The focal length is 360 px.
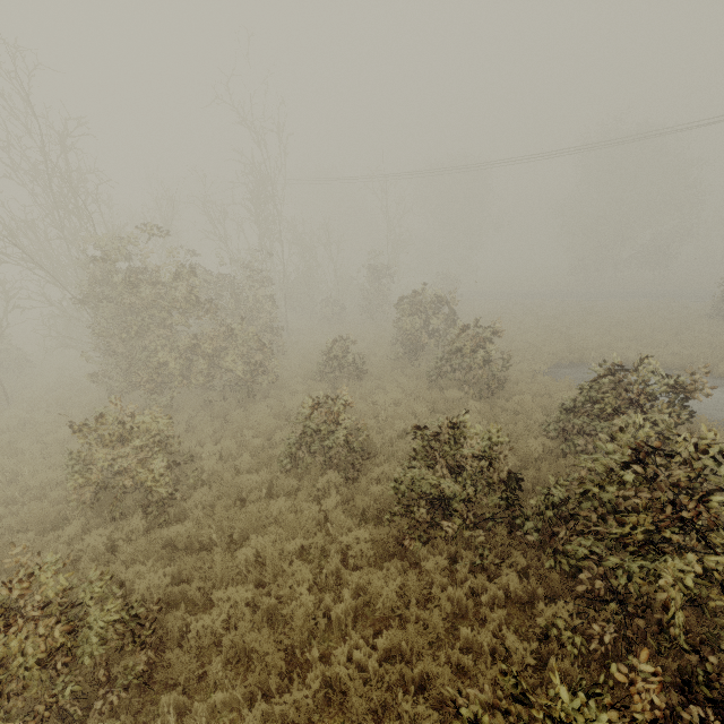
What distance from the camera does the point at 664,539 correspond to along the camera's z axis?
4.55m

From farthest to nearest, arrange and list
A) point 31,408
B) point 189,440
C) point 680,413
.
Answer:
1. point 31,408
2. point 189,440
3. point 680,413

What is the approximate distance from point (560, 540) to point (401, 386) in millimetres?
9243

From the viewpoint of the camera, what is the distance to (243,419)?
1163 cm

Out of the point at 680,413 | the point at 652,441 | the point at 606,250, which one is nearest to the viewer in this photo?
the point at 652,441

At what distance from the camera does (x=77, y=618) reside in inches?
169

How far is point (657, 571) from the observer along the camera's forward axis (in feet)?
12.7

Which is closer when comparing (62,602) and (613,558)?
(613,558)

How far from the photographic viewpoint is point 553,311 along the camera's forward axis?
2686 centimetres

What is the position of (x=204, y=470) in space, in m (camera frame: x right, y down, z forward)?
(-4.13, 2.83, 9.48)

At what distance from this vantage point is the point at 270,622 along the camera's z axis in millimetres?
5727

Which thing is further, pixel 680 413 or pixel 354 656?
pixel 680 413

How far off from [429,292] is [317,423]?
10.9 m

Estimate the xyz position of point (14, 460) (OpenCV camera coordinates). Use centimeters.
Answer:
(-980, 279, 1020)

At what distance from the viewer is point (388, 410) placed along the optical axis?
12.3 meters

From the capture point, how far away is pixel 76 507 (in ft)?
27.1

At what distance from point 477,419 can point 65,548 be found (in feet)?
33.8

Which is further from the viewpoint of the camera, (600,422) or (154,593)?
(600,422)

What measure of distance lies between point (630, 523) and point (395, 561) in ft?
12.4

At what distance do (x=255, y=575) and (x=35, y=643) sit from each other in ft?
10.2

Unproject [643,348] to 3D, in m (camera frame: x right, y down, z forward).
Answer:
(13.61, -0.63, 17.53)

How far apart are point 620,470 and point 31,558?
9822 mm
